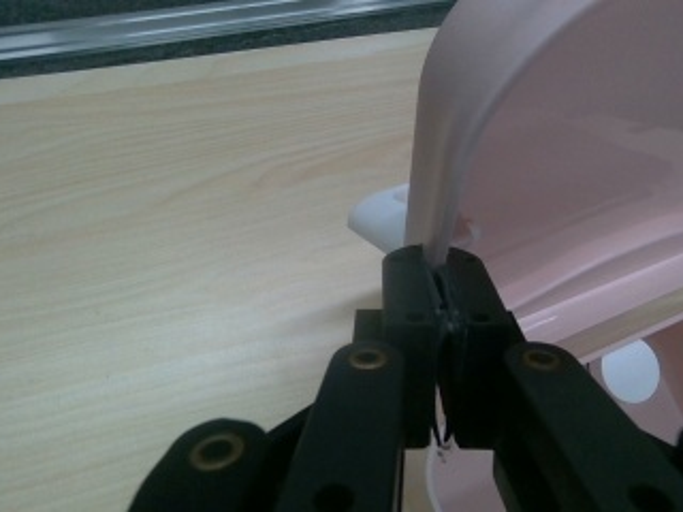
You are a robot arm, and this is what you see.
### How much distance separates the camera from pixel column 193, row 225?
Depth: 0.328 m.

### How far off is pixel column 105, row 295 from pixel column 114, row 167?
My estimate is 0.090 m.

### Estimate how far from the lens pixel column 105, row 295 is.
It's 0.312 m away.

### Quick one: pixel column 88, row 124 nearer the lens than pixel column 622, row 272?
no

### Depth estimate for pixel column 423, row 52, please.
Maybe 0.377 m.

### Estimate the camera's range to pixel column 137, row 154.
Its depth is about 0.338 m.

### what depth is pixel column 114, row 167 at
It's roughly 0.334 m from the lens.

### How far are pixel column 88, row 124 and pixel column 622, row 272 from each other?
Roughly 0.347 m in a straight line.

